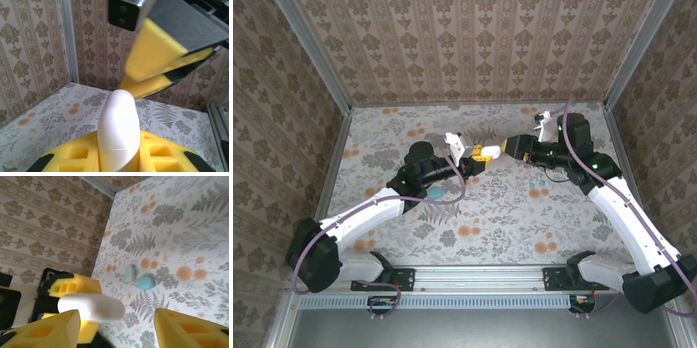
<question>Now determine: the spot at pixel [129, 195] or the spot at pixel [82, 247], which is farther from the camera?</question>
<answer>The spot at pixel [82, 247]</answer>
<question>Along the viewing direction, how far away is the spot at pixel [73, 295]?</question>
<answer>4.9 inches</answer>
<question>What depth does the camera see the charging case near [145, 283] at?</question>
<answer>17.6 inches</answer>
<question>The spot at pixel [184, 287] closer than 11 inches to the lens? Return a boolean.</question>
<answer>False</answer>
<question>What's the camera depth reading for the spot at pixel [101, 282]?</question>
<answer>27.0 inches</answer>
